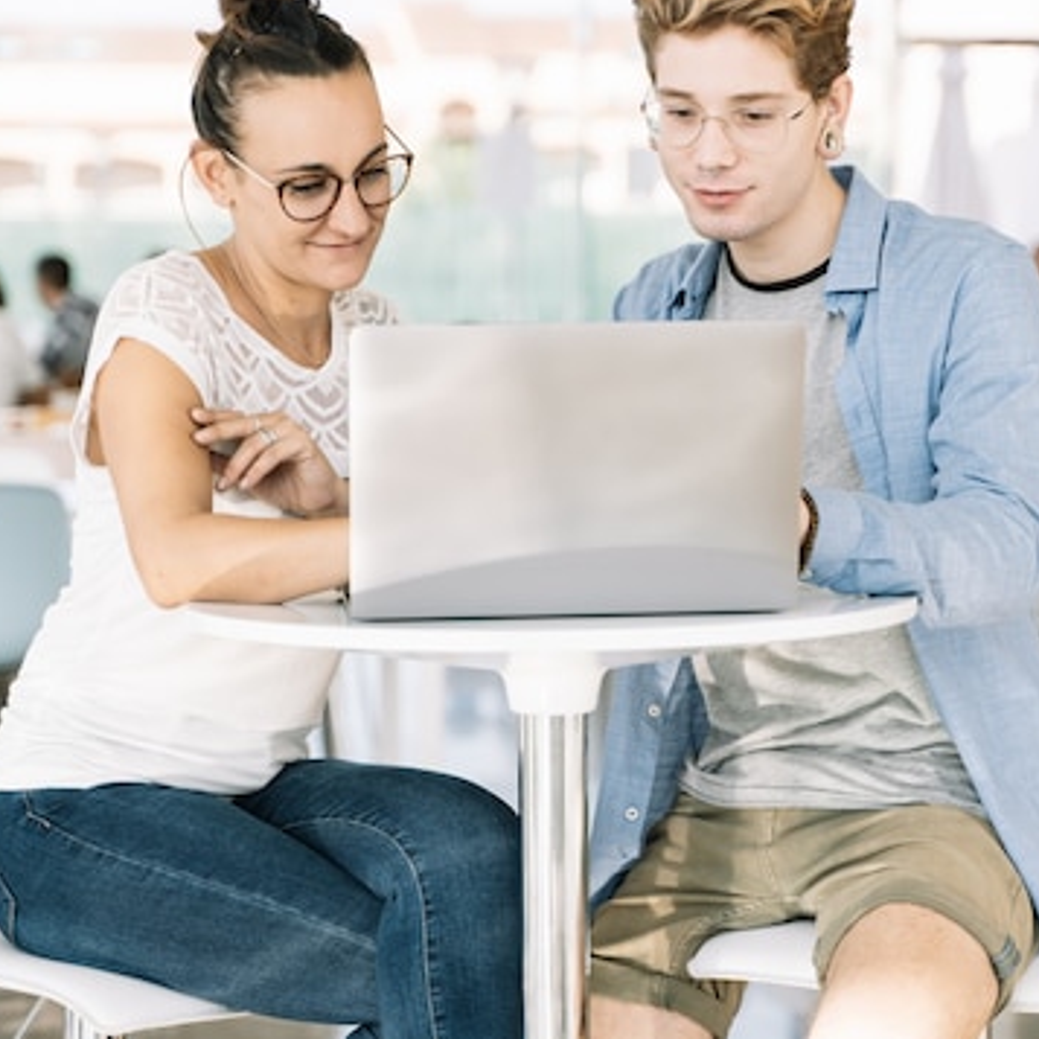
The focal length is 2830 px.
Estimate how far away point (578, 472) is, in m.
2.068
